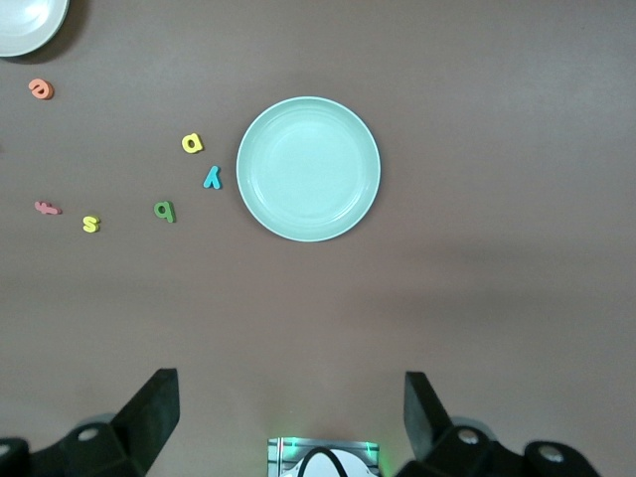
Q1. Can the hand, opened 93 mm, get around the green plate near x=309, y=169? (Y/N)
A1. N

